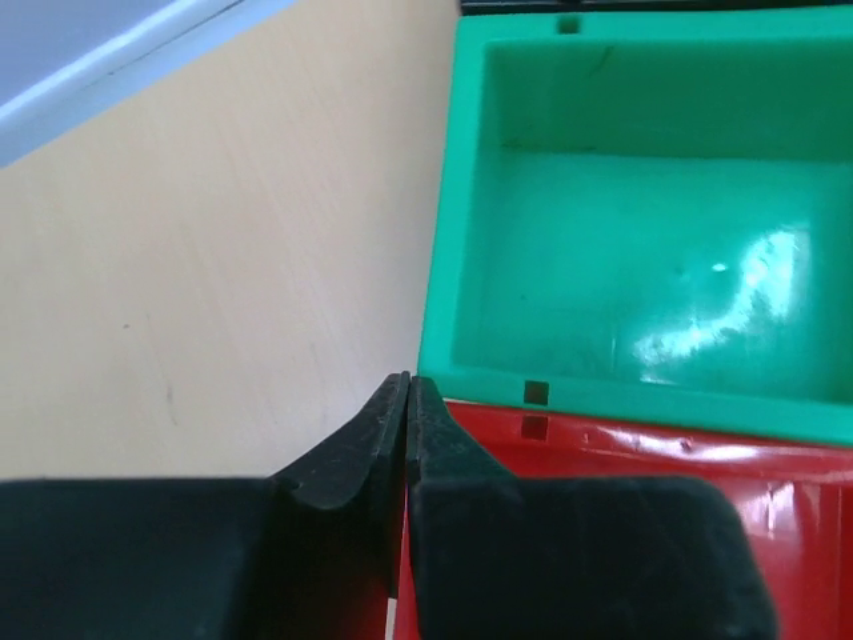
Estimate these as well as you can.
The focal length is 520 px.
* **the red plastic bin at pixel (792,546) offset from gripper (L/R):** right by 14.0 centimetres
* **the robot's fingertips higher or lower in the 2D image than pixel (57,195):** lower
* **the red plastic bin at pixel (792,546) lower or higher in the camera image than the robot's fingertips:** lower
